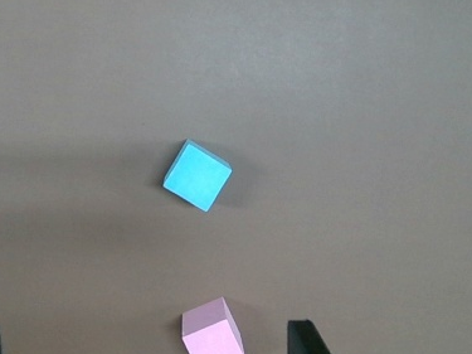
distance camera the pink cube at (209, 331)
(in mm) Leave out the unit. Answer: 585
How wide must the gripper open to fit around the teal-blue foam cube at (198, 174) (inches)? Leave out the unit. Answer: 2.5
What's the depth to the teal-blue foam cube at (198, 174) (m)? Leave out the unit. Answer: 0.567
